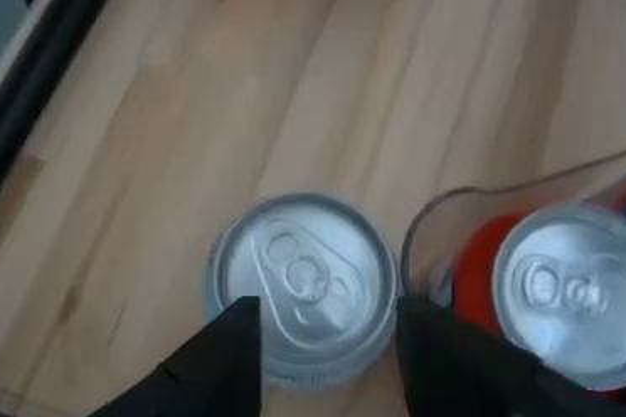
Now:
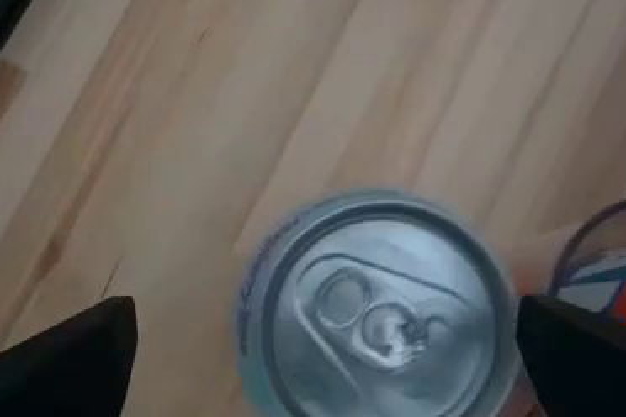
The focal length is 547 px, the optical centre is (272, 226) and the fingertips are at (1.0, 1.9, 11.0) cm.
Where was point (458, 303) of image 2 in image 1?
[353, 271]
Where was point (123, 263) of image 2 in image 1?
[128, 305]
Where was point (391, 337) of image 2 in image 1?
[308, 284]
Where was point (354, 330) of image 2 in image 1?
[283, 270]
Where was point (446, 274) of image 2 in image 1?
[345, 244]
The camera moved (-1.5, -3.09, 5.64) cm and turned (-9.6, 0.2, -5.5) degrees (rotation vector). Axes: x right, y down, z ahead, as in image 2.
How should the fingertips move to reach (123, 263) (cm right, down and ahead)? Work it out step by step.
Match in image 1: (128, 305)
Lens distortion: small
Corrected for the turn = (128, 305) rotated by (9.6, -0.2, 5.5) degrees = (125, 199)
Shift in y = 199 - 263 = -64 px
Pixels from centre = 199 - 226 = -27 px
Depth = (focal length * move down - pixels from centre * move ahead) / shift = (547 * (-3.09) - (-27) * 5.64) / (-64) = (-1690.23 - (-152.28)) / (-64) = -1537.95 / (-64) = 24.0 cm
Right of the camera = (x - centre x) * depth / focal length = (123 - 272) * 24.0 / 547 = -6.5 cm
Down from the camera = (y - centre y) * depth / focal length = (263 - 226) * 24.0 / 547 = 1.6 cm
Offset = (right, down, depth) - fingertips = (-6.5, 1.6, 24.0) - (1.0, 1.9, 11.0) = (-7.5, -0.3, 13.0) cm
Is that point where the fingertips would close? no
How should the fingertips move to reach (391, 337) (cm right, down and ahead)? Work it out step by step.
Match in image 1: (308, 284)
Lens distortion: small
Corrected for the turn = (308, 284) rotated by (9.6, -0.2, 5.5) degrees = (305, 195)
Shift in y = 195 - 337 = -142 px
Pixels from centre = 195 - 226 = -31 px
Depth = (focal length * move down - pixels from centre * move ahead) / shift = (547 * (-3.09) - (-31) * 5.64) / (-142) = (-1690.23 - (-174.84)) / (-142) = -1515.39 / (-142) = 10.7 cm
Right of the camera = (x - centre x) * depth / focal length = (391 - 272) * 10.7 / 547 = 2.3 cm
Down from the camera = (y - centre y) * depth / focal length = (337 - 226) * 10.7 / 547 = 2.2 cm
Offset = (right, down, depth) - fingertips = (2.3, 2.2, 10.7) - (1.0, 1.9, 11.0) = (1.3, 0.3, -0.3) cm
Is that point where the fingertips would close? yes
